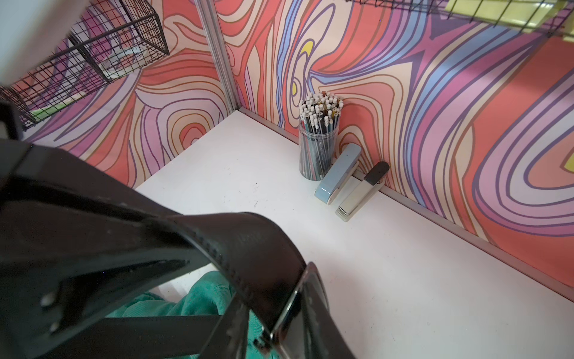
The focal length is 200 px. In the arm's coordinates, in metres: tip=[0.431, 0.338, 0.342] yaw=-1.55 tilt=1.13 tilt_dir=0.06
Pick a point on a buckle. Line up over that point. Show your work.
Buckle: at (298, 310)
Going straight down, the gripper lands at: (292, 333)
Error right in the image ≈ 0.009 m
Error up in the image ≈ -0.009 m, after correcting for the viewing angle (in raw pixels, the point is above the landing spot)
Image right, in the arm's axes = (cos(yaw), sin(yaw)) = (cos(-1.55), sin(-1.55)) = (0.021, -1.000)
Image up, in the arm's axes = (-sin(yaw), cos(yaw)) = (1.000, 0.021)
Move = error right × image right + error up × image up = 0.009 × (0.021, -1.000) + (-0.009) × (1.000, 0.021) = (-0.009, -0.009) m
New position = tip + move = (0.431, 0.338) + (-0.009, -0.009) = (0.422, 0.329) m
Length of the move = √((-0.009)² + (-0.009)²) = 0.013 m
Lined up already (within 0.02 m)? 0.013 < 0.02, so yes
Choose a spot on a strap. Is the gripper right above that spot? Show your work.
Strap: at (248, 242)
Going straight down, the gripper lands at: (292, 333)
Error right in the image ≈ -0.013 m
Error up in the image ≈ 0.016 m
Image right, in the arm's axes = (cos(yaw), sin(yaw)) = (cos(-1.55), sin(-1.55)) = (0.021, -1.000)
Image up, in the arm's axes = (-sin(yaw), cos(yaw)) = (1.000, 0.021)
Move = error right × image right + error up × image up = -0.013 × (0.021, -1.000) + 0.016 × (1.000, 0.021) = (0.016, 0.013) m
New position = tip + move = (0.431, 0.338) + (0.016, 0.013) = (0.447, 0.351) m
Length of the move = √(0.016² + 0.013²) = 0.021 m
Lined up (within 0.02 m)? 0.021 ≥ 0.02, so no
